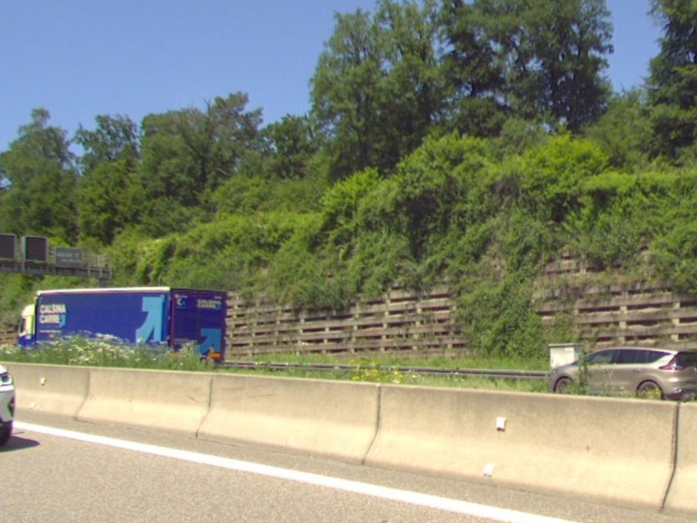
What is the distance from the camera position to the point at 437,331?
40718 millimetres

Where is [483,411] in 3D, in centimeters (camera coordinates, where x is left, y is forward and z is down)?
(-124, 774, 134)

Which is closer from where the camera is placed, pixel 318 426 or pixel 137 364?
pixel 318 426

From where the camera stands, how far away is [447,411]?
8.09m

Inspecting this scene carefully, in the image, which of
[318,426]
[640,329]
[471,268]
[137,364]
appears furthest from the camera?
[471,268]

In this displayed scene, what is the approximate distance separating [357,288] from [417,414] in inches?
1484

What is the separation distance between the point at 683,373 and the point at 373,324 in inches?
975

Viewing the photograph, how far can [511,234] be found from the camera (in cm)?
3823

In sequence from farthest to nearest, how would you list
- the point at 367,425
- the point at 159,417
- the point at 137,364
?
the point at 137,364, the point at 159,417, the point at 367,425

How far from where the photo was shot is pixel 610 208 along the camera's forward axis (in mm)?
34555

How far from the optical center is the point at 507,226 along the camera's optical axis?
129 ft

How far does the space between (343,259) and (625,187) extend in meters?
18.5

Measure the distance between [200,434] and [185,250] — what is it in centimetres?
5019

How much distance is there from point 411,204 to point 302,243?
10517 mm

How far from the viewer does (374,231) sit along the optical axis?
46510 millimetres

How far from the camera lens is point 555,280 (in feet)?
118

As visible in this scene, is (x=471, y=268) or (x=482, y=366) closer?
(x=482, y=366)

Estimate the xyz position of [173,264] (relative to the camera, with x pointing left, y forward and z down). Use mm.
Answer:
(11923, 63260, 264)

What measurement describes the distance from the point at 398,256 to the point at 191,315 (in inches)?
511

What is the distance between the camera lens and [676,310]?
101ft

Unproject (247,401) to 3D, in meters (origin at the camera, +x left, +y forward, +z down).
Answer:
(1.21, 10.89, 1.70)

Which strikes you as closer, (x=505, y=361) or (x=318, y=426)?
(x=318, y=426)

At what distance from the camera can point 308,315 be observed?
4902cm
